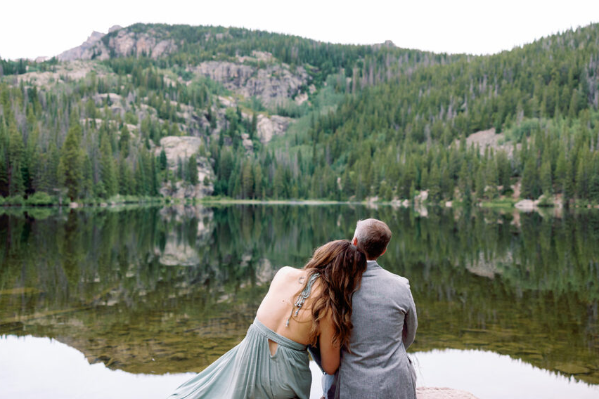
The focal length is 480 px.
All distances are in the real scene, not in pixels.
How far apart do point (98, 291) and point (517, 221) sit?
42.7 metres

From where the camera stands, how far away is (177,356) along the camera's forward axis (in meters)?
8.31

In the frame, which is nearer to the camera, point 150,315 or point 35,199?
point 150,315

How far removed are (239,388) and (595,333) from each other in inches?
330

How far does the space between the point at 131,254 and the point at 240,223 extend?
2351 centimetres

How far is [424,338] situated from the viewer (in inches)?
379

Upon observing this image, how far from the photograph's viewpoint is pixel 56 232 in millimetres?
29430

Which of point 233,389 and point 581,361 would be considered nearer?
point 233,389

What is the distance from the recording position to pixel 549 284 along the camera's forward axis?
583 inches

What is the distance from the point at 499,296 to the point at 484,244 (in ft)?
43.1

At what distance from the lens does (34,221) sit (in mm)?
39066

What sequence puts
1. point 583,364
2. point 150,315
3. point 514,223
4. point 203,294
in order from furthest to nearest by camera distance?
point 514,223
point 203,294
point 150,315
point 583,364

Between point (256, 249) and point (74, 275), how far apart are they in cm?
1010

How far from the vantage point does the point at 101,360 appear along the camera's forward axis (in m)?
8.06

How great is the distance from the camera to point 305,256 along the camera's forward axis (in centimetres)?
2090

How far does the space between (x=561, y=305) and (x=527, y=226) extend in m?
29.2

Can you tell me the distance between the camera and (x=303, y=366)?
456cm

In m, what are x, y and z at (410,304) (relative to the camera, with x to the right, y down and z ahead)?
(1.00, 0.95, 4.43)

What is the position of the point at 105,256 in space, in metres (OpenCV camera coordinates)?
(-7.88, 2.33, 19.34)

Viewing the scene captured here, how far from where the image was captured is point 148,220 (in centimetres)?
4449

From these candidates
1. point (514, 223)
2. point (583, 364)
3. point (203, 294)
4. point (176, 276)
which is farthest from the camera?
point (514, 223)

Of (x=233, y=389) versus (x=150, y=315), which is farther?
(x=150, y=315)

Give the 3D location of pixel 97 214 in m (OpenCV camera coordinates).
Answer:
(-22.62, 1.70, 53.30)
